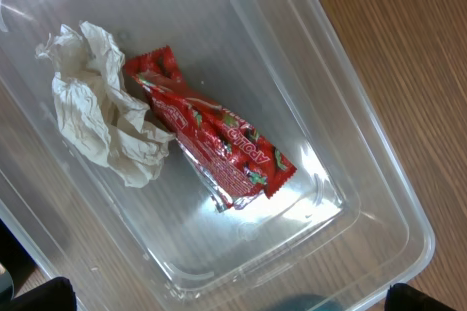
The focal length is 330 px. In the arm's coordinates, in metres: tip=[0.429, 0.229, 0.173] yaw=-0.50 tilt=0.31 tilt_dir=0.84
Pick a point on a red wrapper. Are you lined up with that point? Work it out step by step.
Red wrapper: pixel (244, 169)
Going straight down, the gripper lands at: (215, 194)
Error right in the picture ≈ 0.019 m
Error up in the picture ≈ 0.021 m
Picture right, in the arm's axes = (cos(yaw), sin(yaw)) = (cos(-0.50), sin(-0.50)) = (0.878, -0.479)
Picture up, in the arm's axes = (-sin(yaw), cos(yaw)) = (0.479, 0.878)
Move = error right * picture right + error up * picture up = 0.019 * (0.878, -0.479) + 0.021 * (0.479, 0.878) = (0.027, 0.009) m
Goal = tip + move = (0.429, 0.229) + (0.027, 0.009) = (0.456, 0.238) m
Length of the move = sqrt(0.027^2 + 0.009^2) = 0.028 m
Lined up (within 0.02 m)? 0.028 >= 0.02, so no
